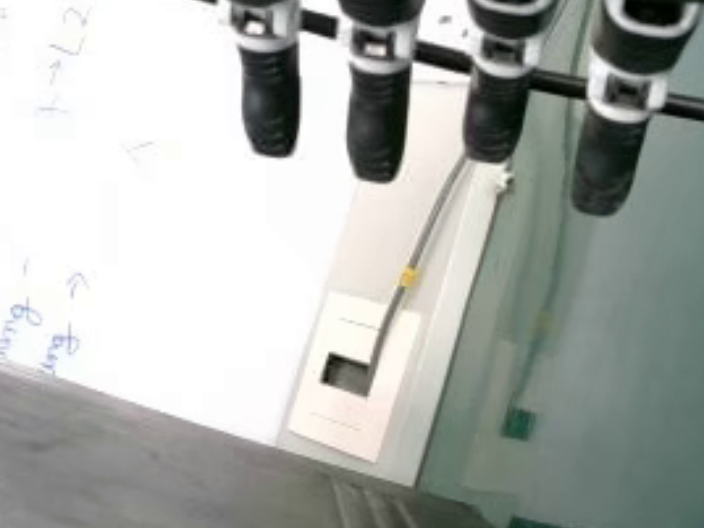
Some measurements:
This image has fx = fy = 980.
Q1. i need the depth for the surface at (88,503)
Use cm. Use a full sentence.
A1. The distance from the camera to the surface at (88,503) comes out to 25.7 cm.

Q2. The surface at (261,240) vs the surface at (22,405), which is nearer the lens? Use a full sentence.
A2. Measured from the camera, the closer of the surface at (261,240) and the surface at (22,405) is the surface at (22,405).

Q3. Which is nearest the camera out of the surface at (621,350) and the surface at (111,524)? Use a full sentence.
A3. Between the surface at (621,350) and the surface at (111,524), the one that comes first in depth is the surface at (111,524).

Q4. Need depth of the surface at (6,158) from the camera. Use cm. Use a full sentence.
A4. The range from the camera to the surface at (6,158) is 86.9 cm.

